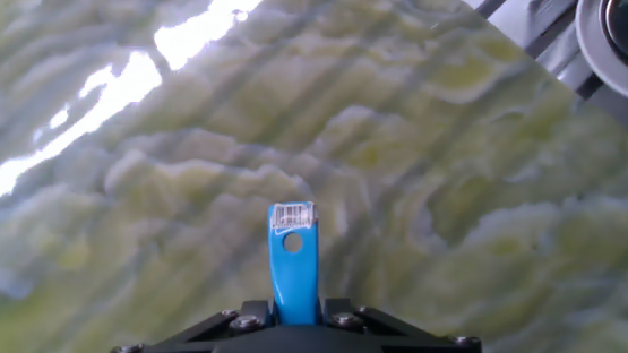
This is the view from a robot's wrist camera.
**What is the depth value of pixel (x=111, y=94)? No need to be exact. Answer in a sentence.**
It's 315 millimeters away.

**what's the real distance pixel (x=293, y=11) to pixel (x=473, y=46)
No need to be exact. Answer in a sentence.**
That's roughly 115 millimeters.

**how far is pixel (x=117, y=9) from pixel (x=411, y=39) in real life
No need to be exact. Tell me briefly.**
Estimated: 189 millimeters.

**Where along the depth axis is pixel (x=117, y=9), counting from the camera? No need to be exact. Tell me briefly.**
Roughly 327 millimeters.

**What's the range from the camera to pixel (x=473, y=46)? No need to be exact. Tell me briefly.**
Roughly 320 millimeters.

